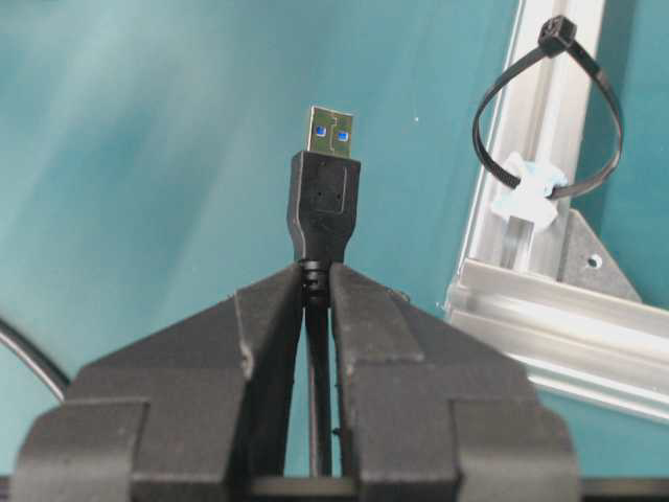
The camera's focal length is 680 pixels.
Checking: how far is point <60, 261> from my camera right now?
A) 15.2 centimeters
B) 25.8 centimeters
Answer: B
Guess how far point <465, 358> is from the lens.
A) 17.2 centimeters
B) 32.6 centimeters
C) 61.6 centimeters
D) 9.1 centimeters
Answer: D
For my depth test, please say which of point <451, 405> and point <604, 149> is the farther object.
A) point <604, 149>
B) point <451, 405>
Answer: A
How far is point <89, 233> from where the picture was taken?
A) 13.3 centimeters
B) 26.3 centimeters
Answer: B
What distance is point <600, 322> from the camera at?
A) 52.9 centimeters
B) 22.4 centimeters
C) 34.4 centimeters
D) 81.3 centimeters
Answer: B
